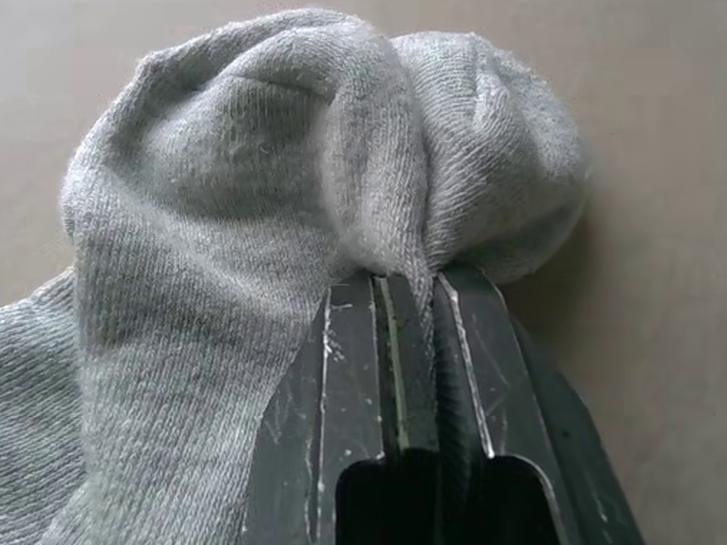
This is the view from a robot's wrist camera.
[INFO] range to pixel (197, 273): 4 inches
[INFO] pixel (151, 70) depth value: 4 inches
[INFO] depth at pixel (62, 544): 3 inches
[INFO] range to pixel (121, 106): 4 inches
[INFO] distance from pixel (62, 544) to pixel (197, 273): 2 inches
